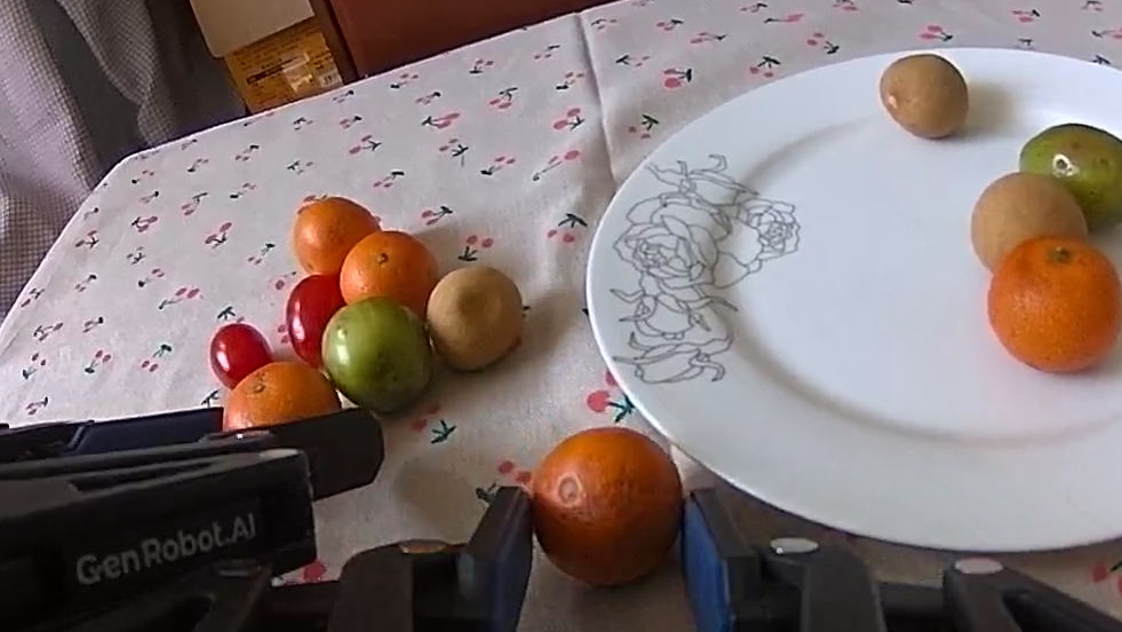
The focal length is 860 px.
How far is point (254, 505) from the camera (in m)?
0.120
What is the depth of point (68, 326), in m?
0.315
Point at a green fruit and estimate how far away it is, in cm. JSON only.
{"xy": [1085, 160], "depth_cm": 19.1}
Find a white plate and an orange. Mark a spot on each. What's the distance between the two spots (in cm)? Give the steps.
White plate: pixel (787, 285), depth ~ 21.9 cm
Orange: pixel (610, 491), depth ~ 13.7 cm
Offset in the image plane ~ 5.9 cm
Depth offset = 21.9 - 13.7 = 8.2 cm
Straight-line distance = sqrt(offset in the image plane**2 + depth offset**2) = sqrt(5.9**2 + 8.2**2) = 10.1 cm
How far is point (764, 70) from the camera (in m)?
0.322
